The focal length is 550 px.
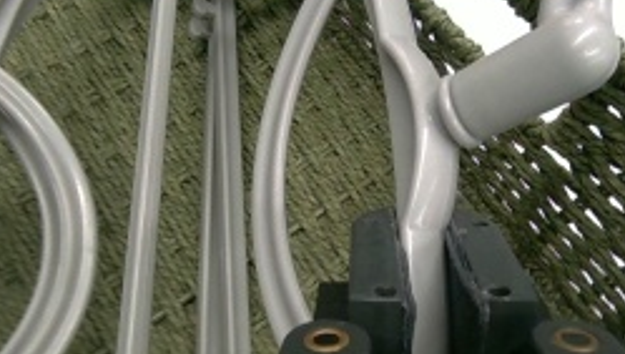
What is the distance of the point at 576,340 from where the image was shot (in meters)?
0.070

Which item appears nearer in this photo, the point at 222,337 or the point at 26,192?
the point at 222,337

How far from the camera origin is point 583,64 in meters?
0.082

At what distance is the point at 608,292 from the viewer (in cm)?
18.4

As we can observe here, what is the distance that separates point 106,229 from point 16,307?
1.68 inches

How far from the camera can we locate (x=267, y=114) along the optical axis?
0.178 m

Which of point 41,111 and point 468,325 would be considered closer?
point 468,325

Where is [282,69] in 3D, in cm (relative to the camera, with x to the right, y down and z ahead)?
(-0.9, -3.4, 17.9)

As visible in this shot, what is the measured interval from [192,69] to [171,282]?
100mm

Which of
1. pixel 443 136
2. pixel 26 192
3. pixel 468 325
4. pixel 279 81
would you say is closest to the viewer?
pixel 468 325

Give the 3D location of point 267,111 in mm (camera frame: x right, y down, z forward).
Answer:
(-14, -20, 178)

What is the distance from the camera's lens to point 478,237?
9.3cm

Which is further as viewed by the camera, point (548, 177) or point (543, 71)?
point (548, 177)

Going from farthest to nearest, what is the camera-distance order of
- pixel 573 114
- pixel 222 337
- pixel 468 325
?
1. pixel 222 337
2. pixel 573 114
3. pixel 468 325

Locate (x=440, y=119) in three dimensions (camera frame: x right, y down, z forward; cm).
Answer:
(2.4, -1.1, 10.2)

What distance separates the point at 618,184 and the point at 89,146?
20.5 cm

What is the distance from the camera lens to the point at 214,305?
0.215 meters

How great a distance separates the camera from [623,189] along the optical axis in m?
0.154

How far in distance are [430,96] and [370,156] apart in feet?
0.460

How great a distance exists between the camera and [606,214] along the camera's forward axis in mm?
165

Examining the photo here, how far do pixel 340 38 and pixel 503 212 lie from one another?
0.376 ft

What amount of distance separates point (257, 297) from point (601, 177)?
137 mm

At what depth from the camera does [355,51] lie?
0.265m
